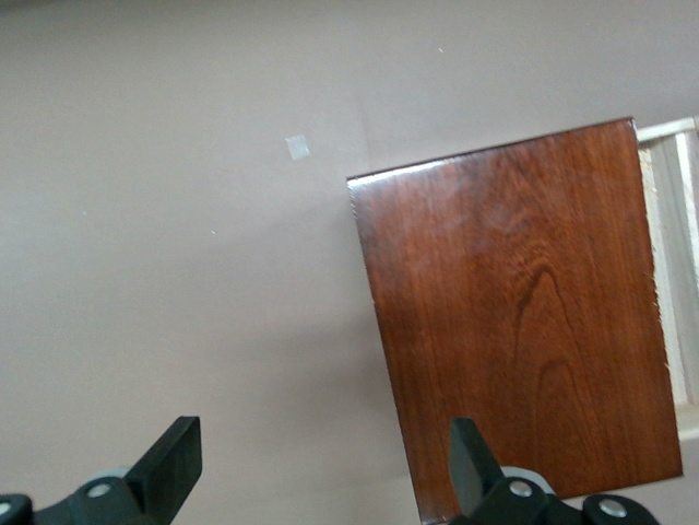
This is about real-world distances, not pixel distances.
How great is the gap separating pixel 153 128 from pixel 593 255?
0.553 metres

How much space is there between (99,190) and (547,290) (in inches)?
22.74

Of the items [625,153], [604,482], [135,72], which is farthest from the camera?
[135,72]

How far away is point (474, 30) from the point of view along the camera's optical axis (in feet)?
1.805

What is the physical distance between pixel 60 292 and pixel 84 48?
13.20 inches

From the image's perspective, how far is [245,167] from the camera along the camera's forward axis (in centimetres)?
57.5

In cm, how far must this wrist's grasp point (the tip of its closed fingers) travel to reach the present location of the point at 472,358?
25.7

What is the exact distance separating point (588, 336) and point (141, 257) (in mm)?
558

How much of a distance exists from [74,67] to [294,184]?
0.332m

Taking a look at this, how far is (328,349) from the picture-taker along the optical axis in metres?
0.603

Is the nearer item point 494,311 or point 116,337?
point 494,311

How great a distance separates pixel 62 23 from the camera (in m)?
0.556

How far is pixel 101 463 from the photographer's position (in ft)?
2.059

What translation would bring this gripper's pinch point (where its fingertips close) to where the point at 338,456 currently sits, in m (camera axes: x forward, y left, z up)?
(0.457, 0.012, -0.216)

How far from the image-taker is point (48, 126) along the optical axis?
573 mm

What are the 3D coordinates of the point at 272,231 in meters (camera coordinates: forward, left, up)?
(0.585, 0.111, 0.050)

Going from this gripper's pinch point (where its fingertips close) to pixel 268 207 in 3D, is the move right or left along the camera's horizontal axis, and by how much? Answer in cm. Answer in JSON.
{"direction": "left", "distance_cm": 10.6}

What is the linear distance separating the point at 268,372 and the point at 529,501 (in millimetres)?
543

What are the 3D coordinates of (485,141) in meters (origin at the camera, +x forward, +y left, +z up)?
(0.568, -0.178, 0.169)

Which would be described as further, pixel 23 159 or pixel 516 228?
pixel 23 159

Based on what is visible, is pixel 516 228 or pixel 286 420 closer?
pixel 516 228

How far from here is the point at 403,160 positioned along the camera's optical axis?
572 millimetres

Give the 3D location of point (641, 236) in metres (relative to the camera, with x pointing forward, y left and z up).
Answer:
(0.375, -0.258, 0.027)

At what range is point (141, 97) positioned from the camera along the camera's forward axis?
56.6 centimetres

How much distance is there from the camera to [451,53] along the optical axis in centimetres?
55.4

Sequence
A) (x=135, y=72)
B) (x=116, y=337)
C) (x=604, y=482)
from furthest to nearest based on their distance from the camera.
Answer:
(x=116, y=337), (x=135, y=72), (x=604, y=482)

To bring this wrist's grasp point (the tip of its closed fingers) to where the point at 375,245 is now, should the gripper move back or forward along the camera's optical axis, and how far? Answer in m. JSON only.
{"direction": "forward", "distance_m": 0.216}
